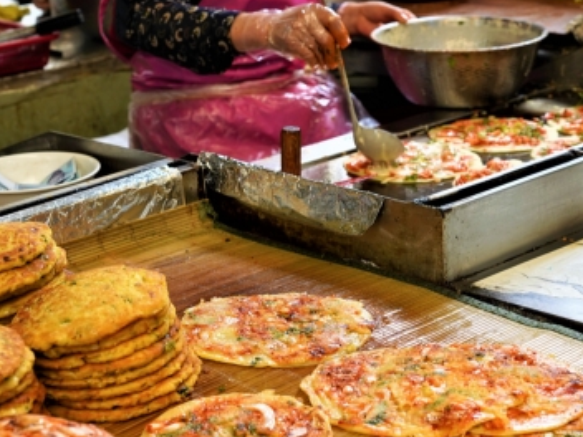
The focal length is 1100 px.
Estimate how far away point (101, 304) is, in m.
2.326
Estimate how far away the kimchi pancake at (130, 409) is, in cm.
239.8
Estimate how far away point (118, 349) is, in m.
2.326
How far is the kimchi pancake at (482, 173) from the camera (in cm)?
372.5
